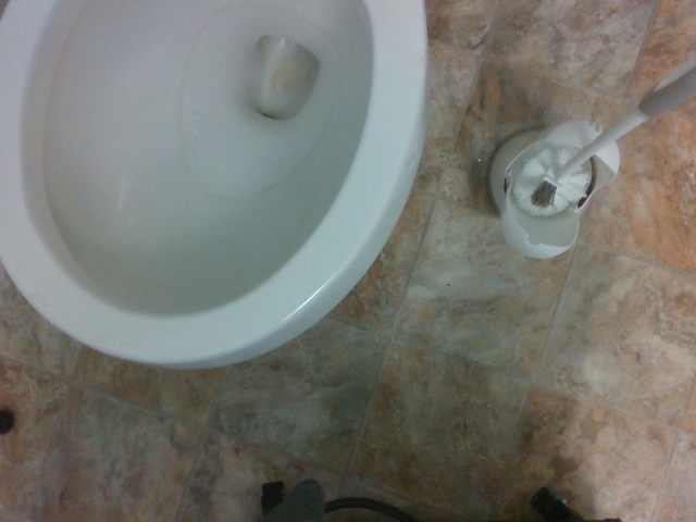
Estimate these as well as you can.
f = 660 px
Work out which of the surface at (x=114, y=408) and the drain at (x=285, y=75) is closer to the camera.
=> Looks like the drain at (x=285, y=75).
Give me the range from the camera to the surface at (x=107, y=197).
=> About 0.635 metres.
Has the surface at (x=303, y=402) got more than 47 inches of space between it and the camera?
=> No
